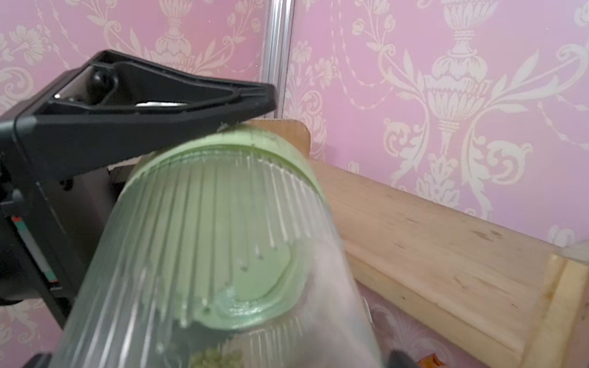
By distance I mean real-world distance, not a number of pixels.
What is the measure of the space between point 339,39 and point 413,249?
16.39 inches

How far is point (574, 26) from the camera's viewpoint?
437mm

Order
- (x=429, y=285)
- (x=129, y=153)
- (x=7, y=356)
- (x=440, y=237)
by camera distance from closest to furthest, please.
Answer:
(x=129, y=153), (x=429, y=285), (x=440, y=237), (x=7, y=356)

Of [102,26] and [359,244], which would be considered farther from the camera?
[102,26]

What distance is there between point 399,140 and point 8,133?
534mm

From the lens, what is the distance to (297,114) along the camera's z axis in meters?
0.73

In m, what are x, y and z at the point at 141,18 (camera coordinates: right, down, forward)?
(-0.237, -0.241, 0.552)

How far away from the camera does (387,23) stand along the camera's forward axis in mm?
578

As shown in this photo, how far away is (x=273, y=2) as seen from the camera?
698 mm

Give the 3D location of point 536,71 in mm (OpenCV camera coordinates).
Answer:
(245, -112, 462)

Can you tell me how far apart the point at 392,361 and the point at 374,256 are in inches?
7.75

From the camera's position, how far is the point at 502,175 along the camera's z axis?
1.628ft

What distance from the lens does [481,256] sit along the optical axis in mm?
334

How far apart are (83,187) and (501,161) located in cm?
47.4

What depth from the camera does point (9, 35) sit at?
438 millimetres

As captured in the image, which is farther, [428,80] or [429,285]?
[428,80]

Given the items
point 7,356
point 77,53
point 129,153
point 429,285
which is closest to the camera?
point 129,153

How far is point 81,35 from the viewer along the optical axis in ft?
1.64

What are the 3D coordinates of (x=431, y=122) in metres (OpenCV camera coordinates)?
(0.170, -0.076, 0.548)

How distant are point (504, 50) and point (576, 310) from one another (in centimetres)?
35.7

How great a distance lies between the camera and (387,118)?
59.2cm

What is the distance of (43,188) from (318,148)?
1.961 ft

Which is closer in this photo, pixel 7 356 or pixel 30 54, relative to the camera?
pixel 30 54
